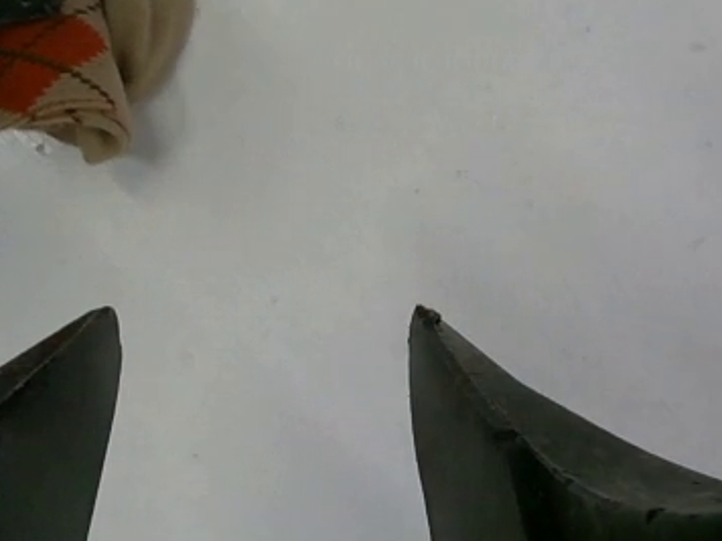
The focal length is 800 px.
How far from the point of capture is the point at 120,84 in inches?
10.45

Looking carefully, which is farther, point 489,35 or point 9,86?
point 489,35

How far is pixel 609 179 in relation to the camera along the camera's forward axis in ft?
1.031

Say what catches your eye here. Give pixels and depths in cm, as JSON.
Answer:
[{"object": "desk", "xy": [597, 53], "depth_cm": 30.4}]

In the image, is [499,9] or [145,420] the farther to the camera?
[145,420]

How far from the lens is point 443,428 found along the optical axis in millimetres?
118

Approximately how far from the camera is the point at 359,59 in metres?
0.299

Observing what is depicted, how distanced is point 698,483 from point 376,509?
0.273 m

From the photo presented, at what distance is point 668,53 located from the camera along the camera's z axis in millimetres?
306

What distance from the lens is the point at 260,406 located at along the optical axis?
12.79 inches

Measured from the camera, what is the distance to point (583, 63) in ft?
0.999

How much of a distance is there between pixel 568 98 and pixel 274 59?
112 millimetres

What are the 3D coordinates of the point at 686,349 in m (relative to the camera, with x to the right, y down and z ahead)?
(0.129, 0.031, 0.331)

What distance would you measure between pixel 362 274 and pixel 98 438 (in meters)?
0.192

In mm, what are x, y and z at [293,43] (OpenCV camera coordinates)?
(-26, -85, 296)

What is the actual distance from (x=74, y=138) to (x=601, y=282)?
0.207 meters

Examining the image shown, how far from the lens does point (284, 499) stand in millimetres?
334

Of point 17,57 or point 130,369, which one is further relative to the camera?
point 130,369
